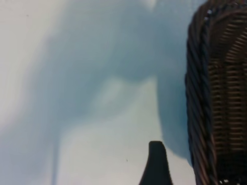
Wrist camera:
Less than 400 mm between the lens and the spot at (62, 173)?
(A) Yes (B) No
(A) Yes

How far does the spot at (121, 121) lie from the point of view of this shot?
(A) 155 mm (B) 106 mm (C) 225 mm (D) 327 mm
(C) 225 mm

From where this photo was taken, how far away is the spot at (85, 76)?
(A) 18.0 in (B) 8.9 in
(B) 8.9 in

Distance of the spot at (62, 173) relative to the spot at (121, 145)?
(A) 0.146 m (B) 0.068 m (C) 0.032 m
(B) 0.068 m

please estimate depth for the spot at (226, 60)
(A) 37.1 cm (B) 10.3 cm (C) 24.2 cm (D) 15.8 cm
(C) 24.2 cm

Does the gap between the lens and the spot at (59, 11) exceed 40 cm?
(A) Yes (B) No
(B) No

